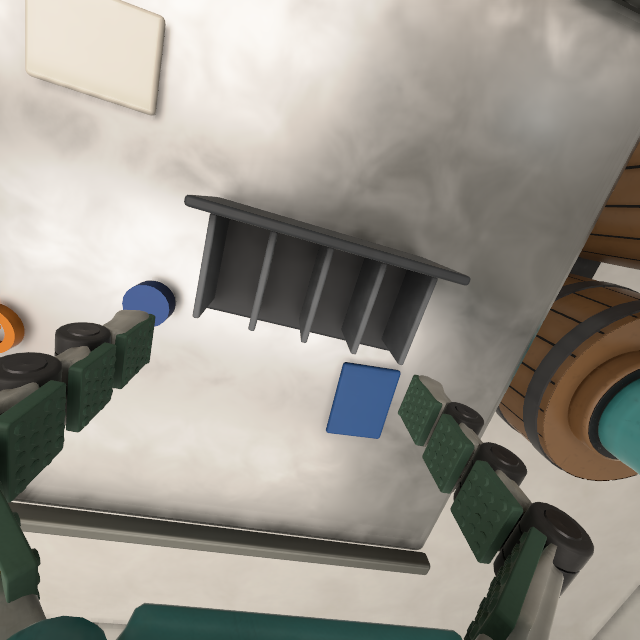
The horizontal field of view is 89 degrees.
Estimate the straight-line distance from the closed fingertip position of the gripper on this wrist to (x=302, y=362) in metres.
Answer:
0.23

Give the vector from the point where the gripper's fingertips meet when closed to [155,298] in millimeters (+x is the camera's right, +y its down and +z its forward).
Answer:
(-146, -43, 171)

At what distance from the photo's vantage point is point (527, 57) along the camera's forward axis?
11.54 inches

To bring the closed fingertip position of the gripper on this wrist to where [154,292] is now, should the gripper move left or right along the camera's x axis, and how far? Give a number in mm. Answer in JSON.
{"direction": "left", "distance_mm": 146}

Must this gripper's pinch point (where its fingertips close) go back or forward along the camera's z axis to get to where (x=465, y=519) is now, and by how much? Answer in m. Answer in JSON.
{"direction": "back", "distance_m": 0.046}

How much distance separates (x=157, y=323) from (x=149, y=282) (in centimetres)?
4.1

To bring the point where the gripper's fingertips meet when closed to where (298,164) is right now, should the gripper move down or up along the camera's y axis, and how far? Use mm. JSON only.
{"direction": "up", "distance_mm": 168}

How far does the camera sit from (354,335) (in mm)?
299

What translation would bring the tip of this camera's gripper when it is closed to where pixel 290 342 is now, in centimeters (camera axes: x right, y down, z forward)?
(-1.9, 0.4, 22.0)

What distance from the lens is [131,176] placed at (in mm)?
298

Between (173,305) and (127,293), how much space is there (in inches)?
1.66

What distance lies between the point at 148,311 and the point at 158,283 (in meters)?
0.03

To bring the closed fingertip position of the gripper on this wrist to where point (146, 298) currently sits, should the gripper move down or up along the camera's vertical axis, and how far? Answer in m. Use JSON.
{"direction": "up", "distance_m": 0.043}

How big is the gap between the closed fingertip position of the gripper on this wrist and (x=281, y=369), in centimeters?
23.6

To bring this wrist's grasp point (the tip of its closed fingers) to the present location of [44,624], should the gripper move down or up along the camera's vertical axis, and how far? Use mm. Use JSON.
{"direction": "down", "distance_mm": 17}

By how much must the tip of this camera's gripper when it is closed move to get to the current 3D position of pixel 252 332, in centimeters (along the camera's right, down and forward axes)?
(-6.0, -0.8, 21.2)

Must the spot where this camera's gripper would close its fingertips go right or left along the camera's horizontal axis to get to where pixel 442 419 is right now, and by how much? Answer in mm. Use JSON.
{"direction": "right", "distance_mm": 62}

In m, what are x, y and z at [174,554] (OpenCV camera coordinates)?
(-0.729, 1.175, 1.628)

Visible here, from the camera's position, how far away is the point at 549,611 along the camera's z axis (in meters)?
0.07

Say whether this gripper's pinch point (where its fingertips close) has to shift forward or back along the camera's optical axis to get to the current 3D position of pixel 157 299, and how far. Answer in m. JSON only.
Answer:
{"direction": "forward", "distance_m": 0.171}
